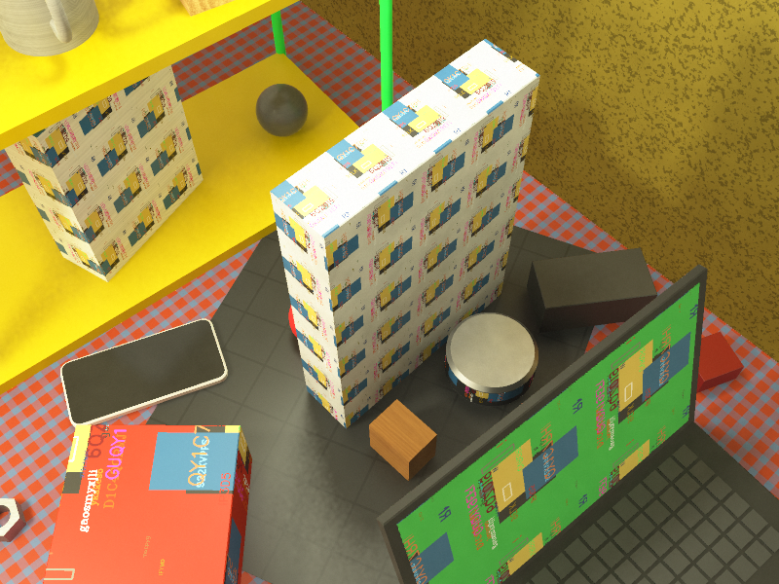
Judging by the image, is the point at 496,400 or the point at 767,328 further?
the point at 767,328

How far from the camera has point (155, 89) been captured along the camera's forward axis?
82.0 cm

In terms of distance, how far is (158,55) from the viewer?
0.69 meters

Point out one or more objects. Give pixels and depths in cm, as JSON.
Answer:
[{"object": "box", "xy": [589, 289], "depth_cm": 84.6}, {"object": "can", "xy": [491, 359], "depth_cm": 81.8}]

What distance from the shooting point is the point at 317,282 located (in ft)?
2.08

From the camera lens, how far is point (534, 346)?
2.709 ft

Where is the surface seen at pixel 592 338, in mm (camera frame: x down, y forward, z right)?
(45, 870, 196)

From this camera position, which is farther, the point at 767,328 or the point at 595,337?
the point at 767,328

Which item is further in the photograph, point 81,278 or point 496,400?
point 81,278

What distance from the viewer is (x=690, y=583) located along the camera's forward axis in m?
0.73

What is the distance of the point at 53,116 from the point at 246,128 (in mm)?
356

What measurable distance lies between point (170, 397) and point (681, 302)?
0.46 metres

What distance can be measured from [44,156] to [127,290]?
18.8 centimetres

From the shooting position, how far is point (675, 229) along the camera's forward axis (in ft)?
3.88

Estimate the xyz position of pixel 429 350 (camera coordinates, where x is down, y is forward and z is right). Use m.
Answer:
(0.056, 0.850, 0.038)

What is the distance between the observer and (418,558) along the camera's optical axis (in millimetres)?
620

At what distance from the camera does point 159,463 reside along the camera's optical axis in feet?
2.38

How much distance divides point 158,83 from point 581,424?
0.48 meters
